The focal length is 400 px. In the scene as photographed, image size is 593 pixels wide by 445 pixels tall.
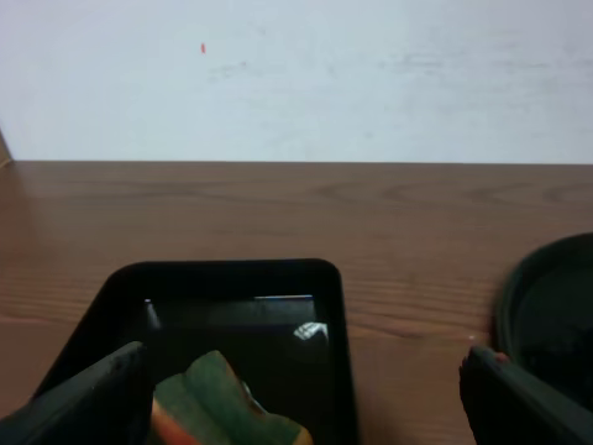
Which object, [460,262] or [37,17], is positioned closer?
[460,262]

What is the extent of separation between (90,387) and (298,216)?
405mm

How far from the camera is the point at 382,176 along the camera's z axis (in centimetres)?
55.6

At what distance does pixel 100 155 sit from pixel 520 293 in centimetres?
59.9

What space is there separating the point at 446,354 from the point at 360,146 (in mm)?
353

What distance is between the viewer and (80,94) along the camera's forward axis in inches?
22.74

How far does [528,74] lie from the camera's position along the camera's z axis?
0.512 m

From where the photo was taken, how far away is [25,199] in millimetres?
539

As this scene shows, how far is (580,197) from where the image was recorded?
1.601 feet

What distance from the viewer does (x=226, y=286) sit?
35.0cm

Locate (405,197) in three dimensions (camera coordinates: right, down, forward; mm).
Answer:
(139, -32, 505)

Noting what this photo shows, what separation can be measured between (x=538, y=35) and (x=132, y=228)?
545mm

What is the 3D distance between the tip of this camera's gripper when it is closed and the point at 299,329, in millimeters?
232

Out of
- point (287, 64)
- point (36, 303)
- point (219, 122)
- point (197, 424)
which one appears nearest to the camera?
point (197, 424)

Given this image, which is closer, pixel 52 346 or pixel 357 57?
pixel 52 346

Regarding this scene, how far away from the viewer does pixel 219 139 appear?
1.937ft

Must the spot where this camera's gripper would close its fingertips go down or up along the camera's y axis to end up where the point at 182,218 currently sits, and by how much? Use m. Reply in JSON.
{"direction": "up", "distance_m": 0.039}

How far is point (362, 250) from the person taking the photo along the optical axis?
41.1cm

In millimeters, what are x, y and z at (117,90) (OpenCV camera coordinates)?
(-251, -185, 568)

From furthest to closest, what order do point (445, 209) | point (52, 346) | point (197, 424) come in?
point (445, 209) > point (52, 346) > point (197, 424)

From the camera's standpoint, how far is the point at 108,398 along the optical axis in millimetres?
78

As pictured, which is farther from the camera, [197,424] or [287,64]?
[287,64]

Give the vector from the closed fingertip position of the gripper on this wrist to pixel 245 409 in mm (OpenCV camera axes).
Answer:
(-32, 75, 138)

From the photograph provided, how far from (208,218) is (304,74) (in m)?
0.228

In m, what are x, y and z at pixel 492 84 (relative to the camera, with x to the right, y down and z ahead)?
(0.259, -0.182, 0.521)

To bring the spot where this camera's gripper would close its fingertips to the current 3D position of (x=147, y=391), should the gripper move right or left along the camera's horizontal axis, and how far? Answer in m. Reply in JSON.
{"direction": "left", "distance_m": 0.038}

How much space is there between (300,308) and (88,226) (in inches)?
11.32
